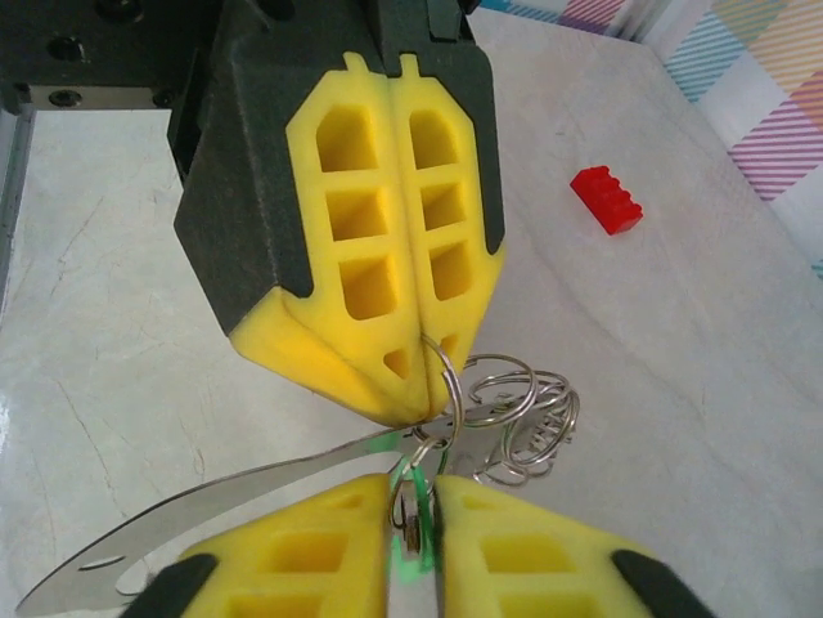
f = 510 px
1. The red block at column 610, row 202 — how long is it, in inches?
Maybe 2.6 in.
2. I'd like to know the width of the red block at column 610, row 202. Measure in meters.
That'd be about 0.033 m.
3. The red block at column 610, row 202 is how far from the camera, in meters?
Depth: 0.448 m.
